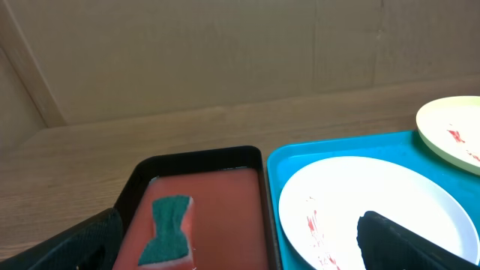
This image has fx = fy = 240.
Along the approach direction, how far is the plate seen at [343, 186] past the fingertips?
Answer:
0.186 m
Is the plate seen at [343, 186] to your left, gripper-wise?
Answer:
no
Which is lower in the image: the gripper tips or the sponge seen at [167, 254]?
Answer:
the sponge seen at [167, 254]
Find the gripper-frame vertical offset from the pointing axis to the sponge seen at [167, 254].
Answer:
0.139 m down
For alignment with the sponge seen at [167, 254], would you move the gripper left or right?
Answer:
left
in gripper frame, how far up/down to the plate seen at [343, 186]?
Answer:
0.128 m down
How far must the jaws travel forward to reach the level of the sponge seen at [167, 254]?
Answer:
0.092 m
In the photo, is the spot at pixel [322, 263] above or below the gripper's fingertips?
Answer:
below
